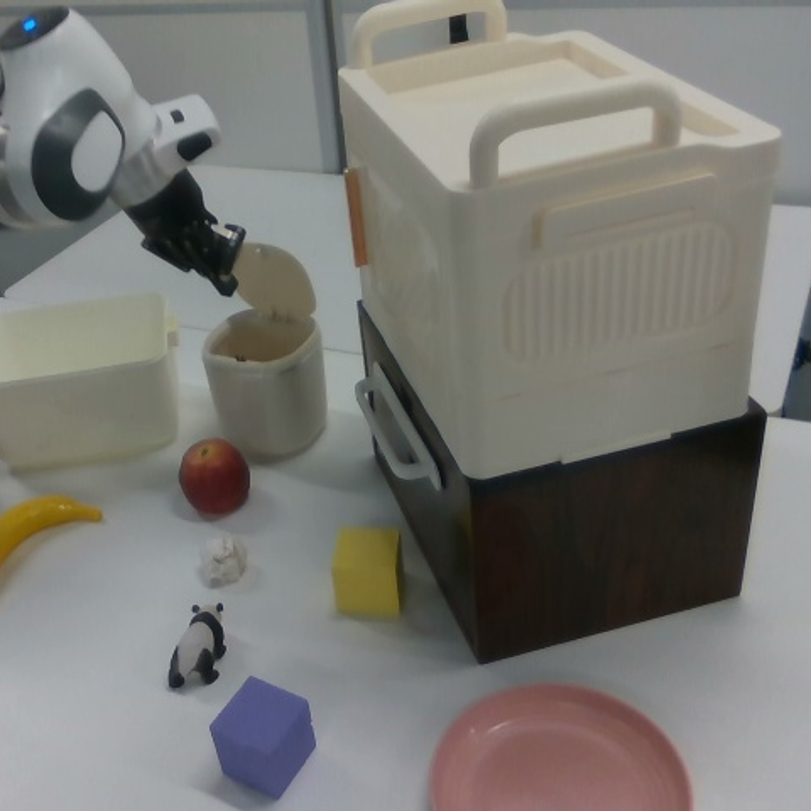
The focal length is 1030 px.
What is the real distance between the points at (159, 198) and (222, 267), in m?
0.118
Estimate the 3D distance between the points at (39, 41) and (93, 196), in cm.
12.9
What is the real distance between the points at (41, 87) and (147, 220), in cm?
18.5
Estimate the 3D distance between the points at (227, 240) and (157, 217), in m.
0.079
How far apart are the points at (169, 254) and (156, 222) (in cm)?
9.8
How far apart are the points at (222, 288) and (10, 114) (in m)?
0.328
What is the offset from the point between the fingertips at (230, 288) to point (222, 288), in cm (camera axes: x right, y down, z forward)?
-0.8, 0.2, -1.7
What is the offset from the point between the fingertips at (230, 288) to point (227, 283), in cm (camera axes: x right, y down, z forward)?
-0.2, -0.3, -2.2
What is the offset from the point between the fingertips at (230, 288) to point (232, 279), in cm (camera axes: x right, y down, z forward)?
0.3, -0.7, -2.2
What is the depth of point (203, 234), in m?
1.020
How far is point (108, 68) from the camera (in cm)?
87.6
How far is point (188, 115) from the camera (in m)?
0.952
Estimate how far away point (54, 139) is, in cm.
82.3
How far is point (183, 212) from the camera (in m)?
0.990
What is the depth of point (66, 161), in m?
0.824
